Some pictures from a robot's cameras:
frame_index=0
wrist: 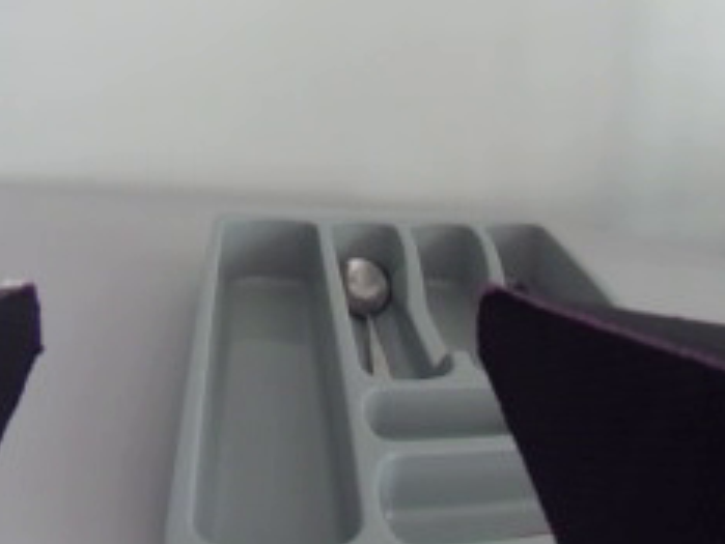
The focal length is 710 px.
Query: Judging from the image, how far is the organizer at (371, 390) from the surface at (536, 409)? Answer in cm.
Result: 28.8
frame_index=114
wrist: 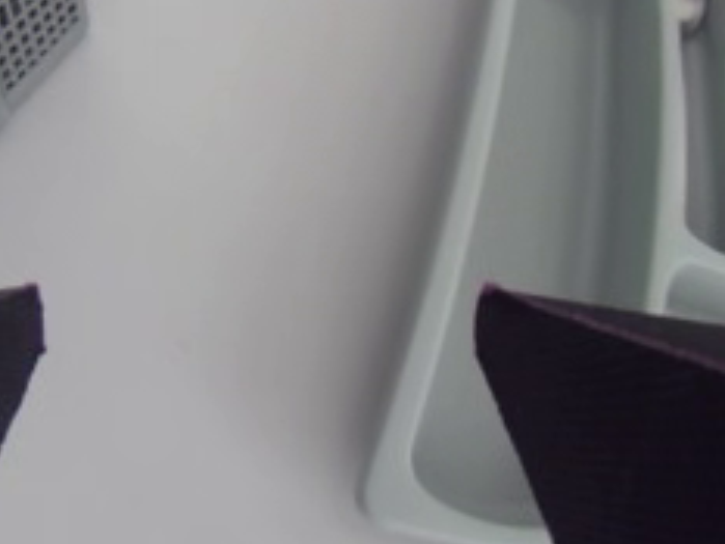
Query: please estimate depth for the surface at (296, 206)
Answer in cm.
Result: 28.5
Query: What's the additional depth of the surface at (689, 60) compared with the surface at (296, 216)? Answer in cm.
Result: 7.9
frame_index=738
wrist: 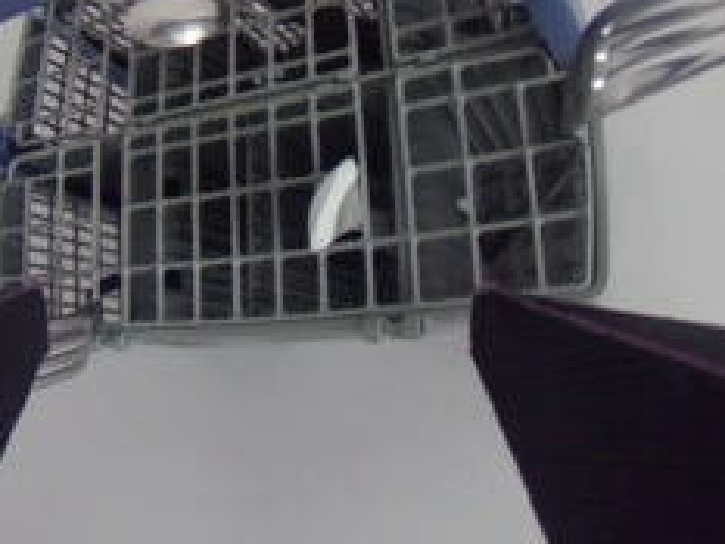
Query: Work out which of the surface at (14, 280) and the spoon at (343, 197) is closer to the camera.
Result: spoon at (343, 197)
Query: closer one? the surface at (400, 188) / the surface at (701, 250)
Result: surface at (400, 188)
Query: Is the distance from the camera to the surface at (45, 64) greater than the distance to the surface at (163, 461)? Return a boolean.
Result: false
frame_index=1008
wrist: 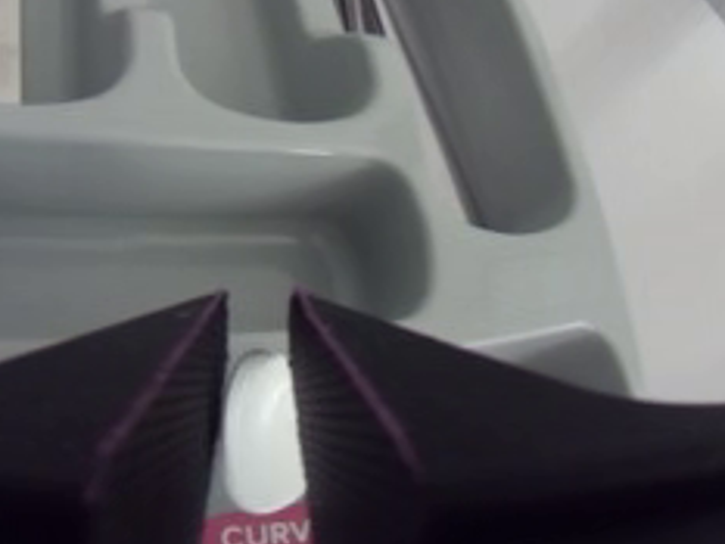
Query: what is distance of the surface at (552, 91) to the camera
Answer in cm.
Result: 21.5
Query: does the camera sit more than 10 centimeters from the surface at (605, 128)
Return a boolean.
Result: true
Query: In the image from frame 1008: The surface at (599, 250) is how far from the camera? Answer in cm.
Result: 20.4
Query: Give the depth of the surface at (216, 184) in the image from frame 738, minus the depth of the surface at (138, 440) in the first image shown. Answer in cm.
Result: -16.0
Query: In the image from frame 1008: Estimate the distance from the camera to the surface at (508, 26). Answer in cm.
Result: 22.2
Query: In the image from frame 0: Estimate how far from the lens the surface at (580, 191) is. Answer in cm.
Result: 85.5
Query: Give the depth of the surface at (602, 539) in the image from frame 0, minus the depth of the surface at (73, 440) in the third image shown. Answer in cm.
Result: -30.3
